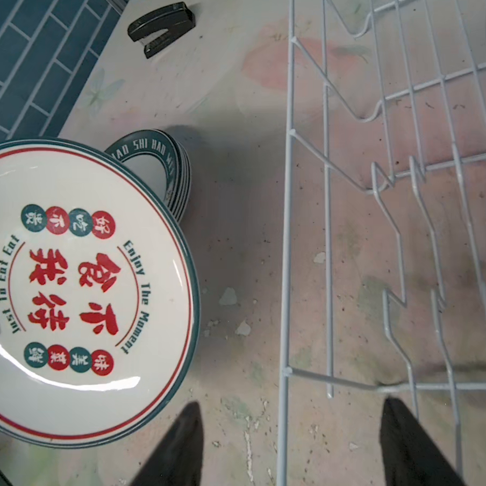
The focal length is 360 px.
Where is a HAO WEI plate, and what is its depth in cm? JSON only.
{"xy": [47, 239], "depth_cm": 24.6}
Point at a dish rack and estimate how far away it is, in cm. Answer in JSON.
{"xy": [420, 84], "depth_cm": 34.5}
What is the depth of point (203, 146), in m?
0.46
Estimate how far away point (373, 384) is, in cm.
27.1
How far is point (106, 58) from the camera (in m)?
0.69
